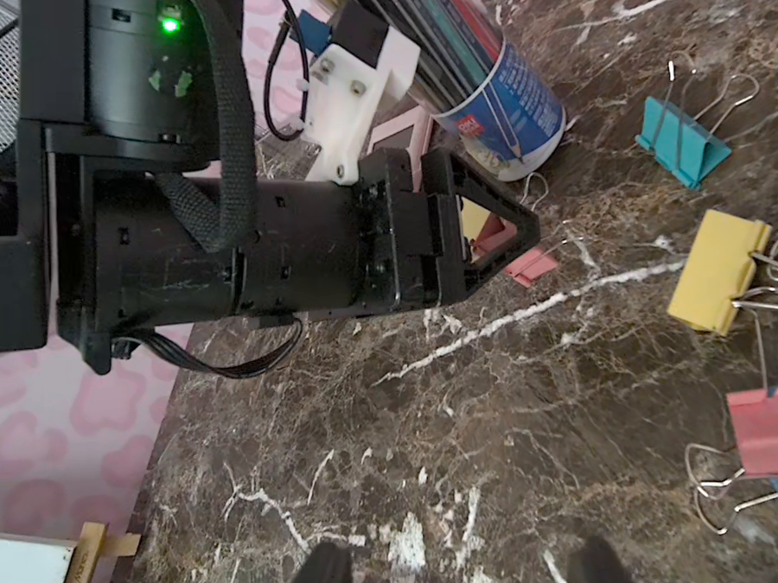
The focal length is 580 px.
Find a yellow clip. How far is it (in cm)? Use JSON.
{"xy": [717, 272], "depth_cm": 26.3}
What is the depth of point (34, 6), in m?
0.181
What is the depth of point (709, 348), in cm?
27.0
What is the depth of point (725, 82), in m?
0.316
